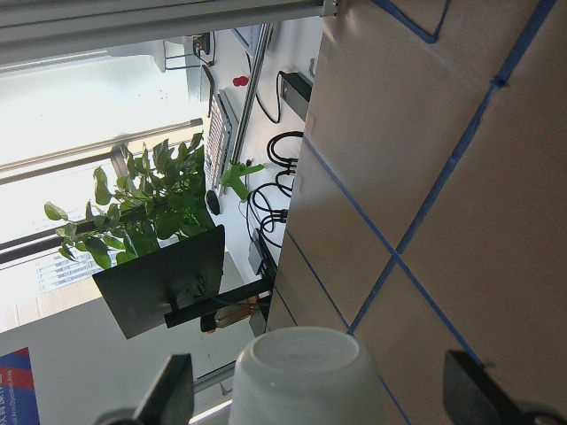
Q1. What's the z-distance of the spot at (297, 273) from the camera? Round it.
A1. about 85 centimetres

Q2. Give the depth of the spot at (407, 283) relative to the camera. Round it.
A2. about 52 centimetres

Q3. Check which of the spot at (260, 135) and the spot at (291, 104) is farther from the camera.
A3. the spot at (260, 135)

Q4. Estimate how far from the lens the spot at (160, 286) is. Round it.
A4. about 108 centimetres

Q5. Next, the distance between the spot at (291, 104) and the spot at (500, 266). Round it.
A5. about 47 centimetres

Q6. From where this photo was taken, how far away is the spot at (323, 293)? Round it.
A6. about 76 centimetres

